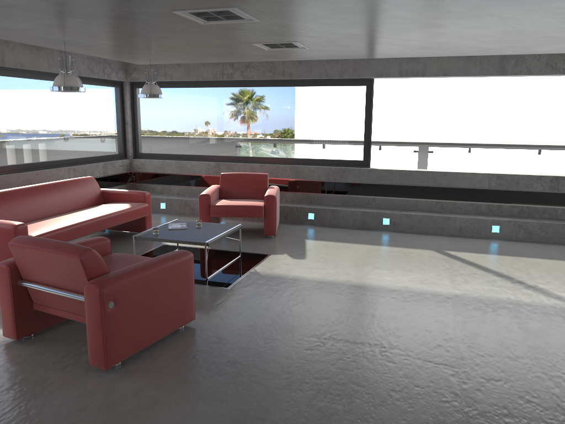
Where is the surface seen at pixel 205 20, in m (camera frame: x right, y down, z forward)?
(-0.69, -1.71, 4.36)

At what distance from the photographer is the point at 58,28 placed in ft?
15.8

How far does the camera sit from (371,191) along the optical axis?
8373mm

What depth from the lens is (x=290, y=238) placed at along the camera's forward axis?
745cm

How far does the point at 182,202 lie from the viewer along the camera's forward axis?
9078mm

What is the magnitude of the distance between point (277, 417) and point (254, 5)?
9.66 ft

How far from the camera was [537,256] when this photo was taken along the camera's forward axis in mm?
6552

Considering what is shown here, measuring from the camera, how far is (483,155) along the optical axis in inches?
394

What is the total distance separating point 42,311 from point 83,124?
5428 millimetres

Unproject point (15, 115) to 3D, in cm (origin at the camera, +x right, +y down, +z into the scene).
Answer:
(-392, -142, 719)

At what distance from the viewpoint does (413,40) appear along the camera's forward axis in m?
5.32

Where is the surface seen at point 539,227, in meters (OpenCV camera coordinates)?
(3.85, 0.24, 7.33)

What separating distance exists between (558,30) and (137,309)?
4.56 metres

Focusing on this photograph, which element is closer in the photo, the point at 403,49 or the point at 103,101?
the point at 403,49

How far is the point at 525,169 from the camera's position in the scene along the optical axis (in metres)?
9.81

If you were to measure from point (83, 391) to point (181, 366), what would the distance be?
2.22 ft

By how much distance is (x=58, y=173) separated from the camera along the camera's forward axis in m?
7.87

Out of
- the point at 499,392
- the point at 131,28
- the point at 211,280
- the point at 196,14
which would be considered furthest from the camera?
the point at 211,280

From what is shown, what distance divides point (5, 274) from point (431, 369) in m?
3.30

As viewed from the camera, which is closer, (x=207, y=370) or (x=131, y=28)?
(x=207, y=370)

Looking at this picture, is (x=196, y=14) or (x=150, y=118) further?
(x=150, y=118)

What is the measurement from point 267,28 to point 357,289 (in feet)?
9.24

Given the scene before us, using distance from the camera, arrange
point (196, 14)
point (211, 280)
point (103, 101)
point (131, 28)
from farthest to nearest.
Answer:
point (103, 101), point (211, 280), point (131, 28), point (196, 14)
